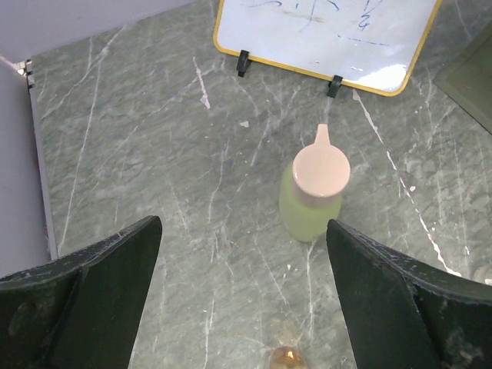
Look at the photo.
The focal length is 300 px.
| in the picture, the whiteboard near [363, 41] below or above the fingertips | above |
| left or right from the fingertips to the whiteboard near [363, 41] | right |
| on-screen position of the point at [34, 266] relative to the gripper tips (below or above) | below |
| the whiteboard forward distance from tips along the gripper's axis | 353 mm |
